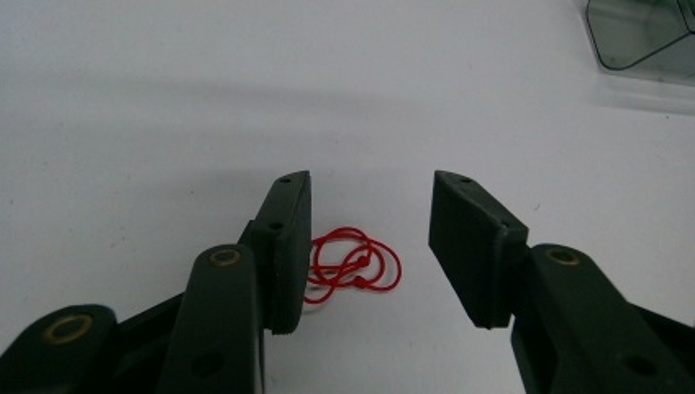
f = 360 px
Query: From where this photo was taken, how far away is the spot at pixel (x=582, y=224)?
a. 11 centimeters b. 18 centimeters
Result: b
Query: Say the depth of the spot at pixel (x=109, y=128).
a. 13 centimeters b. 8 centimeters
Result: a
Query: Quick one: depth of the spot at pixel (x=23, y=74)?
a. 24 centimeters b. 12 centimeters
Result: b
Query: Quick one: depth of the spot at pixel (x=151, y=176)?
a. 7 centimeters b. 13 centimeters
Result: b
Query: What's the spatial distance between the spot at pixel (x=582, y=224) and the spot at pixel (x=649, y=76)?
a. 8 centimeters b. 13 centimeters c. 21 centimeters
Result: b
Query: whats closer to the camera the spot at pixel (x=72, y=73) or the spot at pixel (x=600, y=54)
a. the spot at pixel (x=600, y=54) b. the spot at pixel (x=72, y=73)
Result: b
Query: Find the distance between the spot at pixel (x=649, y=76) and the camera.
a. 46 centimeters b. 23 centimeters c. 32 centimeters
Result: b
